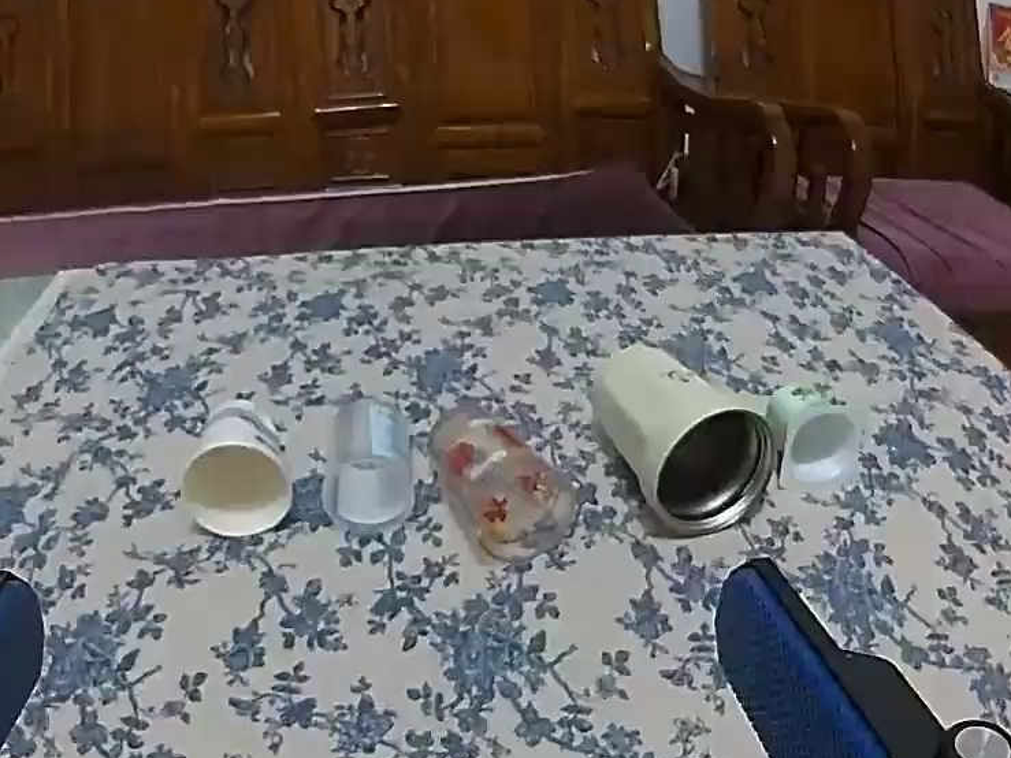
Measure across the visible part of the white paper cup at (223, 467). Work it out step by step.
Physical span ≈ 6.4 cm
Edge pixels: (186, 467), (286, 467)
Span in pixels = 286 - 186 = 100 px
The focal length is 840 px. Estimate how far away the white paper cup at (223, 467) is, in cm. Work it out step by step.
Distance from the camera = focal length · physical span / span in pixels = 840 · 6.4 / 100 = 53.8 cm
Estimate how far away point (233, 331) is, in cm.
80.8
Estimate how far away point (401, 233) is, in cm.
132.1
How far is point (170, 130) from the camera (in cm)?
157.0
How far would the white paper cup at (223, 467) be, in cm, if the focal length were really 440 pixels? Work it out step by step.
Distance from the camera = focal length · physical span / span in pixels = 440 · 6.4 / 100 = 28.2 cm
